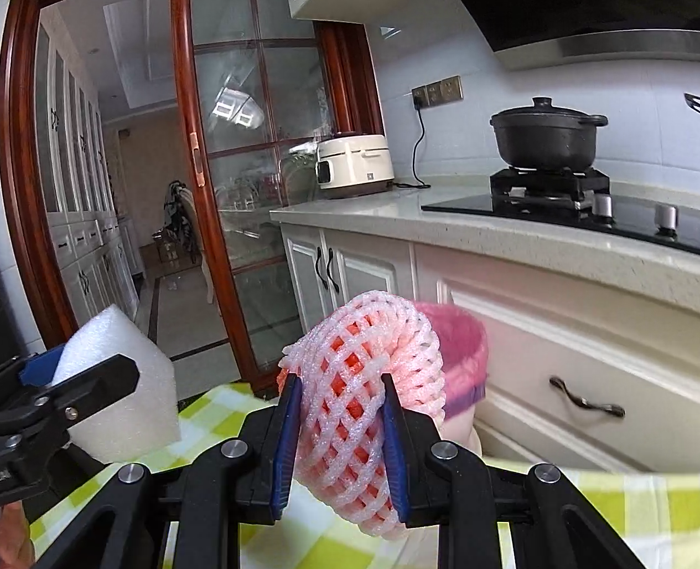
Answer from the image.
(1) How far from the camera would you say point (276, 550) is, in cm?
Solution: roughly 23.8 centimeters
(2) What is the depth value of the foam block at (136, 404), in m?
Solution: roughly 0.132 meters
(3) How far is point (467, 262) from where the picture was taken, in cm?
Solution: roughly 51.4 centimeters
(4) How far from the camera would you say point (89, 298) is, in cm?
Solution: roughly 151.9 centimeters
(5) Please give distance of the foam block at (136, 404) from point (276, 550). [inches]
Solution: roughly 8.6 inches
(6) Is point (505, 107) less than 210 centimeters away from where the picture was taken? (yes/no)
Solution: yes
